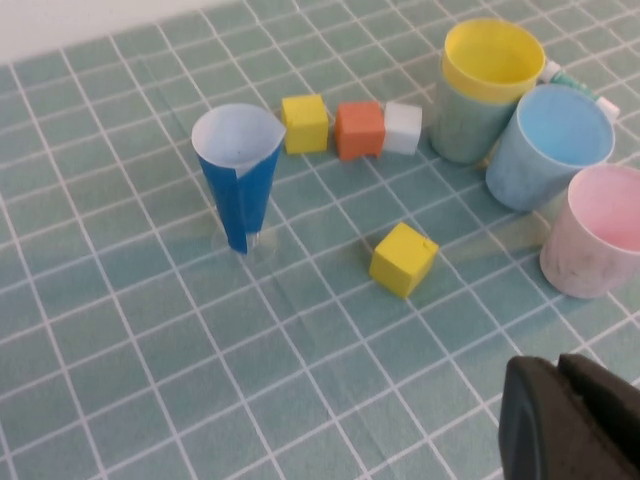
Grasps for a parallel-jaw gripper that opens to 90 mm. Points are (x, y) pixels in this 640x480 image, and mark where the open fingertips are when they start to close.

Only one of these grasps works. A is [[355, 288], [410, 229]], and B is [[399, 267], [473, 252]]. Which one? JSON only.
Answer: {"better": "A", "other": "finger_hits_object"}

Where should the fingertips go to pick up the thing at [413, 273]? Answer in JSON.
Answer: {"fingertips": [[370, 248], [431, 291]]}

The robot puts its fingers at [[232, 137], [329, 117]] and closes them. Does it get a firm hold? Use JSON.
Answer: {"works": false, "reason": "finger_hits_object"}

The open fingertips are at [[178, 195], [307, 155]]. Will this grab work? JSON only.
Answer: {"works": true}

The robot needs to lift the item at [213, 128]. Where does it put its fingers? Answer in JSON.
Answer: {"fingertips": [[178, 167], [301, 160]]}

